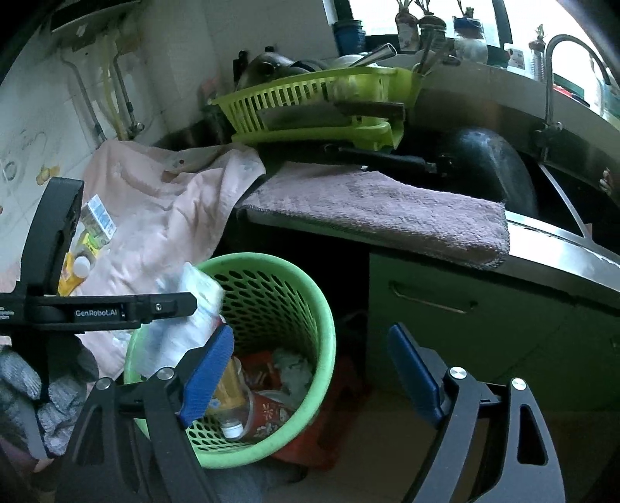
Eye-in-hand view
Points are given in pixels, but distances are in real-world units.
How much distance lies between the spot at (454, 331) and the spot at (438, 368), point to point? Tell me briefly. Just about 296mm.
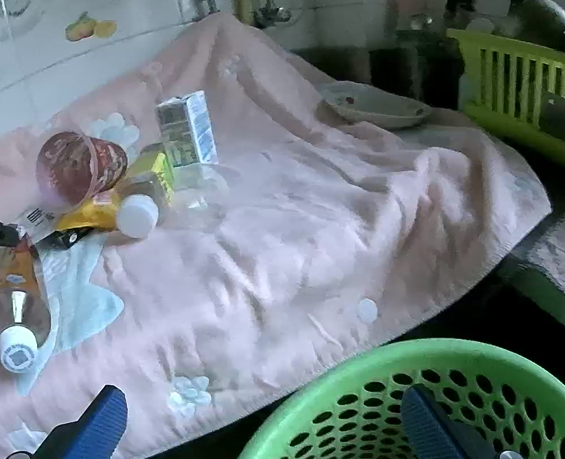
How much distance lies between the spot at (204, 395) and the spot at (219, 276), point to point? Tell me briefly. Just about 100mm.
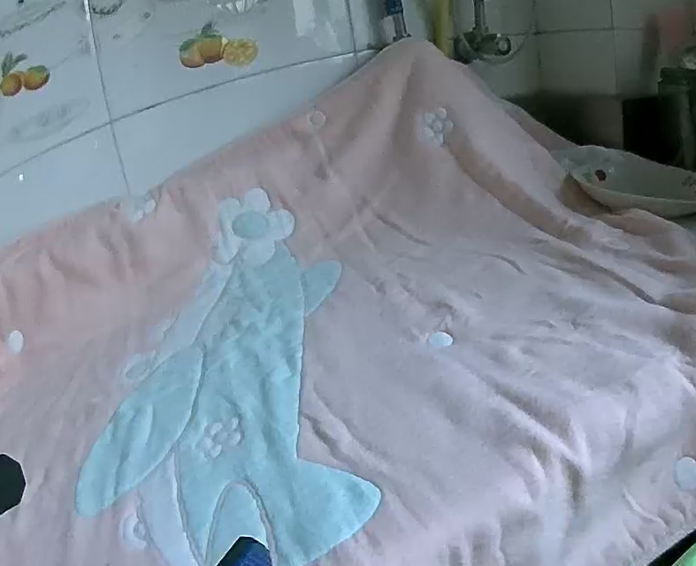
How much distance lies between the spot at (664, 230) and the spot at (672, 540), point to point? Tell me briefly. Just about 302mm.
